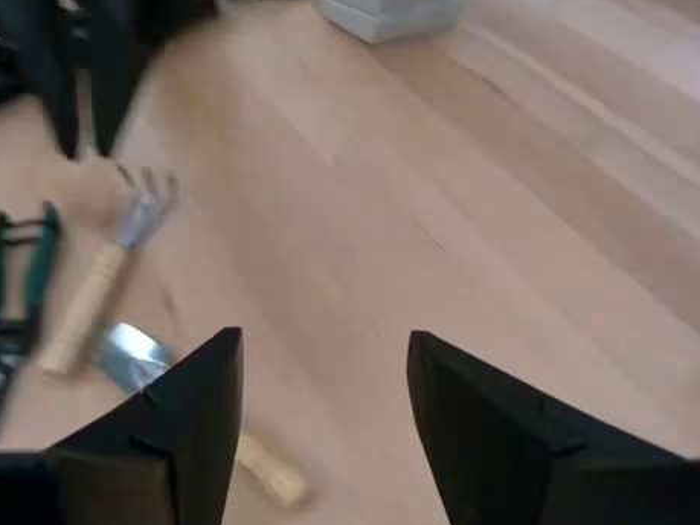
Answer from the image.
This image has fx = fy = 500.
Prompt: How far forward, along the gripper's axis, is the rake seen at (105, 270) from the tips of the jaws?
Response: Roughly 20.5 centimetres

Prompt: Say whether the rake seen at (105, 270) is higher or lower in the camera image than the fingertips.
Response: Higher

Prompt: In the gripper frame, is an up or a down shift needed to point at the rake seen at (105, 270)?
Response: Down

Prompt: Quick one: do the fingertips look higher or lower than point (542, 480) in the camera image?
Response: Higher

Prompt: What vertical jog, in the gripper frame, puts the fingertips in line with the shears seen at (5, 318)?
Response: Down by 9.1 centimetres

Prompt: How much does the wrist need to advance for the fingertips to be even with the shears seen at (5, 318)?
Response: Roughly 20.0 centimetres

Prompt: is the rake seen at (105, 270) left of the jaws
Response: Yes

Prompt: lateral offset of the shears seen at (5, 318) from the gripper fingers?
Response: Left by 19.7 centimetres

